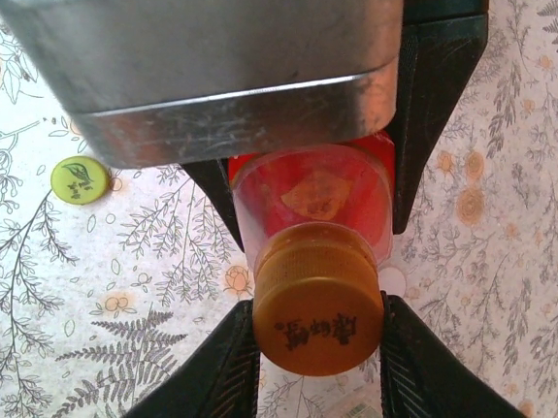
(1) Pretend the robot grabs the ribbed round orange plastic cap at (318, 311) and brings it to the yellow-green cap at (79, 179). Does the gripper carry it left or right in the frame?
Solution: left
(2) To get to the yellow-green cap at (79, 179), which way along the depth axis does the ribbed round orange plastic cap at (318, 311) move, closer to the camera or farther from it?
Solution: farther
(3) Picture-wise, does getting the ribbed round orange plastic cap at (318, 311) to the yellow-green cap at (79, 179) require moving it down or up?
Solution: up
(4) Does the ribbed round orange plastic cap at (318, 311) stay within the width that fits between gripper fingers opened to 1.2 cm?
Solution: no
